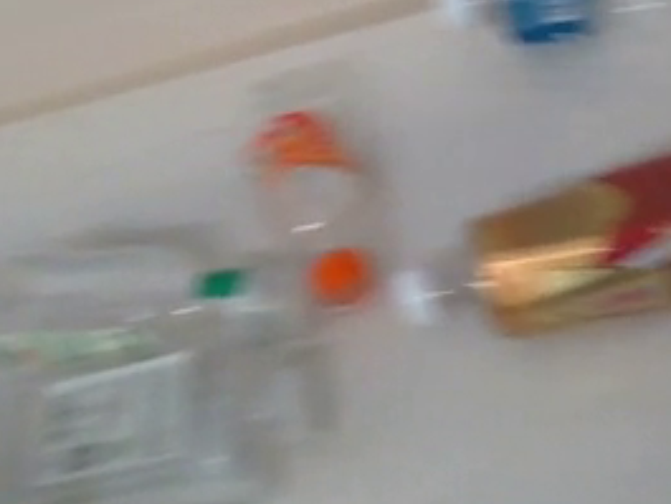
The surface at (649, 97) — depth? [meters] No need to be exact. The camera is 0.57 meters from the surface at (649, 97).
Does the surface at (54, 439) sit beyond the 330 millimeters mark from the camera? yes
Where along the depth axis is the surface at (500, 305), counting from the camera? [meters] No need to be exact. Around 0.47 meters.
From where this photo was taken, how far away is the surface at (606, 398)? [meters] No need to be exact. About 0.48 meters.
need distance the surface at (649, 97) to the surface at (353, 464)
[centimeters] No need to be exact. Just about 27 centimeters.
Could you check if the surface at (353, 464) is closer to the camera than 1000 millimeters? yes
